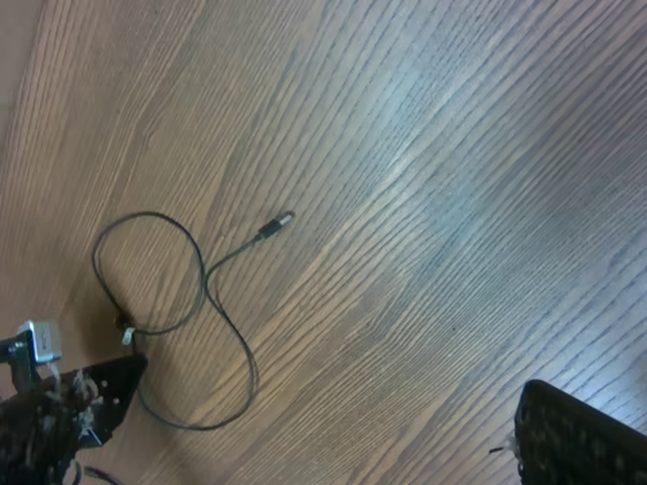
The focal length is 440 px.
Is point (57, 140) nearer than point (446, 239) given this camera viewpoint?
No

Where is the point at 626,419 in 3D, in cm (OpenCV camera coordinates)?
(23.3, 13.7, 34.5)

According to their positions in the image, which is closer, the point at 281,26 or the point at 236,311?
the point at 281,26

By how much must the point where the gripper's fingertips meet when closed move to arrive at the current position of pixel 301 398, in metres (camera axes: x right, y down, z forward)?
(-0.019, 0.124, 0.350)

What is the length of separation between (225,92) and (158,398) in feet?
1.197

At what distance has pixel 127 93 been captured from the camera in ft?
1.379

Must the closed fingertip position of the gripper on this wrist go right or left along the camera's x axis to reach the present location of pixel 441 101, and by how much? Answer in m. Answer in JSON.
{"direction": "right", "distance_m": 0.092}

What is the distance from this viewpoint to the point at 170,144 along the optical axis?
16.48 inches

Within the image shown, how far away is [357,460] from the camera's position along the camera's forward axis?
44.0cm

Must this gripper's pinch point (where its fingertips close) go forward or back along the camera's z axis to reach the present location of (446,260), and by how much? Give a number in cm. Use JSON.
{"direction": "forward", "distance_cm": 26.4}

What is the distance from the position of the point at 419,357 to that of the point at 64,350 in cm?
45.8

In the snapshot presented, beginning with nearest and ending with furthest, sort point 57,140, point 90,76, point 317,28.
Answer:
point 317,28 < point 90,76 < point 57,140

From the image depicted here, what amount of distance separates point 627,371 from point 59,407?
1.252ft

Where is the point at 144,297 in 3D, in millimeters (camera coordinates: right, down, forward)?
(-201, 61, 483)

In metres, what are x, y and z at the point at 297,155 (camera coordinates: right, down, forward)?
(-0.023, -0.075, 0.378)

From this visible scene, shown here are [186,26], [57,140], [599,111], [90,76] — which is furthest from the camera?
[57,140]

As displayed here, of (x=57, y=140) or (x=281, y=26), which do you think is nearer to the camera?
(x=281, y=26)

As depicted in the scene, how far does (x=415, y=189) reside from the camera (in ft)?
1.155

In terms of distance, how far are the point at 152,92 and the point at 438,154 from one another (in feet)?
0.893

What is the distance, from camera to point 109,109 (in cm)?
43.3

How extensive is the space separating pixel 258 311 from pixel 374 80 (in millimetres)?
241

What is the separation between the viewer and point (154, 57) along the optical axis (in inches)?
15.76

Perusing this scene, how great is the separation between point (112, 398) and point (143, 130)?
0.869 ft

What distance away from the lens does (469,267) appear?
354 millimetres

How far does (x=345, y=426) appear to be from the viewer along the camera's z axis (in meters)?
0.435

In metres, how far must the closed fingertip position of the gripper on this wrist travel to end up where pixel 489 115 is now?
0.287

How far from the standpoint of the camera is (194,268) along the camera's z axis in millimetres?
448
